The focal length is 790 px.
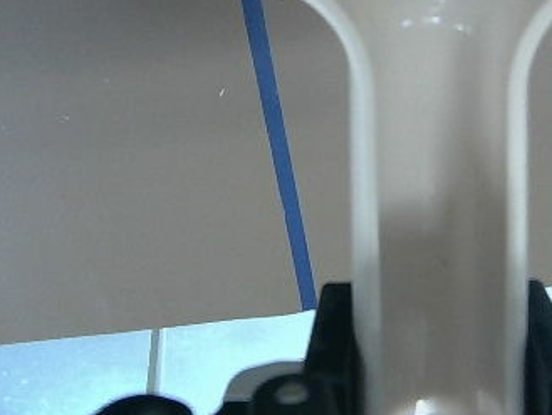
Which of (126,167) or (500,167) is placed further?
(126,167)

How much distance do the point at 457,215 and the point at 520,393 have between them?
3.3cm

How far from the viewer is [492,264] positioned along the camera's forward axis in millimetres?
132

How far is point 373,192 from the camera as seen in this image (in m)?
0.135

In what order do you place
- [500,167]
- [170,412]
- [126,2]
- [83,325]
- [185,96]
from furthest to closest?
1. [83,325]
2. [185,96]
3. [126,2]
4. [500,167]
5. [170,412]

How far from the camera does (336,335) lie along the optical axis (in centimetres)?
13.6

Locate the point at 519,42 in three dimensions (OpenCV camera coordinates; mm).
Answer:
(41, -28, 128)

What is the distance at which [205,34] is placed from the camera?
399 mm

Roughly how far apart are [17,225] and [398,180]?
1.238ft

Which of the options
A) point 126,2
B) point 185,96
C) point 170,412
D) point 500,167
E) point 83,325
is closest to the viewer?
point 170,412

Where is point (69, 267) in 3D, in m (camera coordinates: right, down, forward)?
(-0.120, 0.035, 0.487)

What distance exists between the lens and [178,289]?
1.616 ft

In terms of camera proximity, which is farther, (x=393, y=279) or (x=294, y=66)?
(x=294, y=66)

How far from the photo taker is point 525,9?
128 millimetres

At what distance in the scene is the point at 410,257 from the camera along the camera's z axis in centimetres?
13.5

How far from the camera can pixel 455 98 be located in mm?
131

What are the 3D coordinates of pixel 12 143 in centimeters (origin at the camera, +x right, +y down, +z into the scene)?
(-14.0, -3.5, 44.2)

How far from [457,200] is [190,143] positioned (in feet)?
1.034

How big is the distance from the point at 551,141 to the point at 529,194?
3.5cm

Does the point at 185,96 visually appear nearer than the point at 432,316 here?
No

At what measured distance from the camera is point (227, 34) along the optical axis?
39.8 centimetres

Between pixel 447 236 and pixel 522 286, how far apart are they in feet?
0.053

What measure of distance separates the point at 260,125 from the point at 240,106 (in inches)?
0.59
